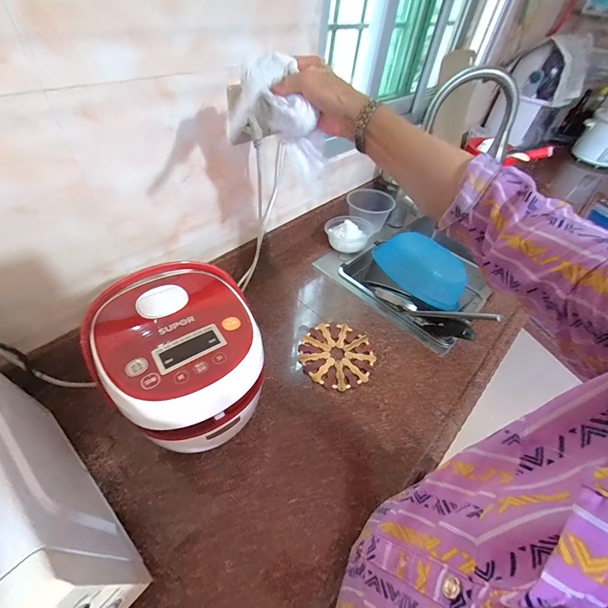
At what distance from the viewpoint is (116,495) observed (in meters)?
0.461

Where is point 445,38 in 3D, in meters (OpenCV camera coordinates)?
(0.396, -0.741, 0.864)

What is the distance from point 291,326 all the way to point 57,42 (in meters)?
0.555

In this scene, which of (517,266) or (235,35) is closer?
(517,266)

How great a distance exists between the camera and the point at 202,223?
2.011 feet

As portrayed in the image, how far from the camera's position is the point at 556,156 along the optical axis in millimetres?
1414

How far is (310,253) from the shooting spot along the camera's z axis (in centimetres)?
87.0

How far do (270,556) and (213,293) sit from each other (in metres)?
0.379

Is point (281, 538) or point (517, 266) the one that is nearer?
point (517, 266)

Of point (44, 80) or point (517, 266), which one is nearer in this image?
point (517, 266)

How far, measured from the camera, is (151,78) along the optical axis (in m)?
0.414

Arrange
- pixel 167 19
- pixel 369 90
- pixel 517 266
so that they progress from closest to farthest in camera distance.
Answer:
pixel 517 266, pixel 167 19, pixel 369 90

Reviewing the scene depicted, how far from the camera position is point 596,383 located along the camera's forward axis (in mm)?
180

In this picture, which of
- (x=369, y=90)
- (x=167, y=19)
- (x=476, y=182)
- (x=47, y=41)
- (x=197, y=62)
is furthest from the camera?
(x=369, y=90)

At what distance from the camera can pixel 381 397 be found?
0.598 m

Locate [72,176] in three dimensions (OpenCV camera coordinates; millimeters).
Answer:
(-321, -178, 429)

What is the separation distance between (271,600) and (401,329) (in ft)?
1.733

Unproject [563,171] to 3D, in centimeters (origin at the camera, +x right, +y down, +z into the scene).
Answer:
(122.1, -62.3, 145.8)

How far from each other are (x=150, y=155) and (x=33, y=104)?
14.2 cm

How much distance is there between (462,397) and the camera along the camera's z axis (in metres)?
0.619

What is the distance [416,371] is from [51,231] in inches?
26.77

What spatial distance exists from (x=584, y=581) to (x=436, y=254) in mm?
645

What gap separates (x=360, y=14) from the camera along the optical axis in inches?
32.00
